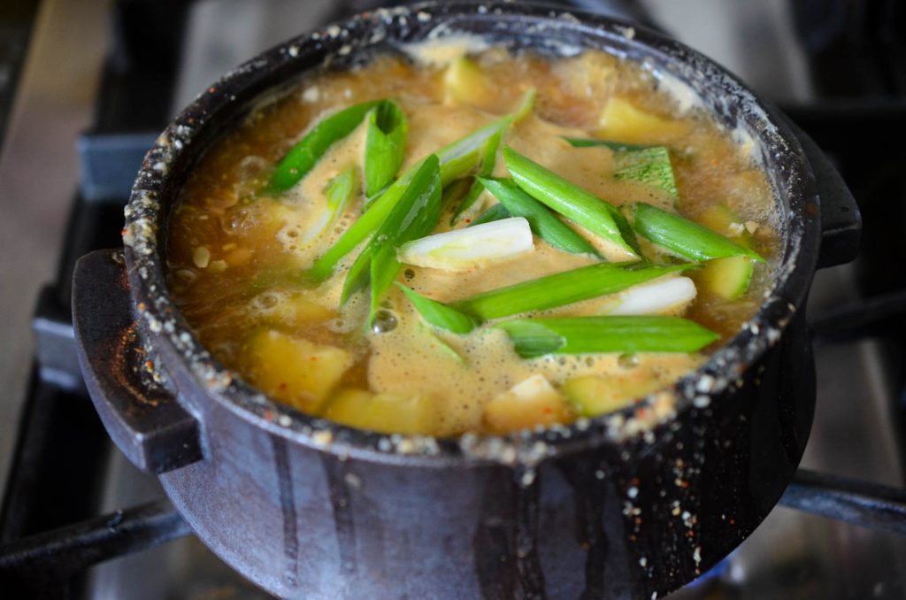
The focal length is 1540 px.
Whats the length of the green onion slice located at <562, 289>
In mm, please. Roughly is fine.
55

How far from the camera would you say the potato chunk located at <384, 411> is? In mm, please. Roughly is fine.
328

how far is it the green onion slice located at <562, 289> to the potato chunk located at <384, 411>
In mm, please. Roughly is fine.
52

